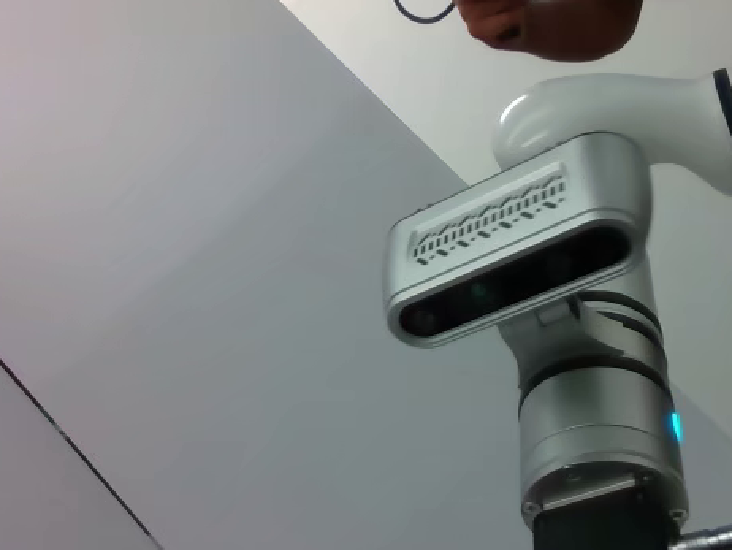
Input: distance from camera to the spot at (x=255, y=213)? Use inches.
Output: 32.7
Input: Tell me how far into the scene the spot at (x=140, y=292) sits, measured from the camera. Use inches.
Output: 32.4
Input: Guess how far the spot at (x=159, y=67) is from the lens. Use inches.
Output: 34.1
